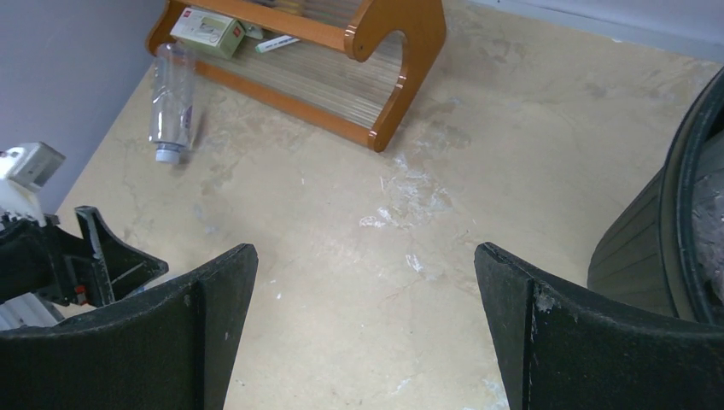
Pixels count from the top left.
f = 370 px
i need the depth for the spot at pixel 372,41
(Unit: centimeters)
About 35.6 cm.
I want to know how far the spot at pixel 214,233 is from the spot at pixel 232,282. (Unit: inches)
~17.7 in
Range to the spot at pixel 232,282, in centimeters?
12.3 cm or so.
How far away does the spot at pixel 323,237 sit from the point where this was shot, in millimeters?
It's 480 mm away.
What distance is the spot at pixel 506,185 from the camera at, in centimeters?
Maybe 42.4 cm.
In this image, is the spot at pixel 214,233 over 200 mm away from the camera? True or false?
True
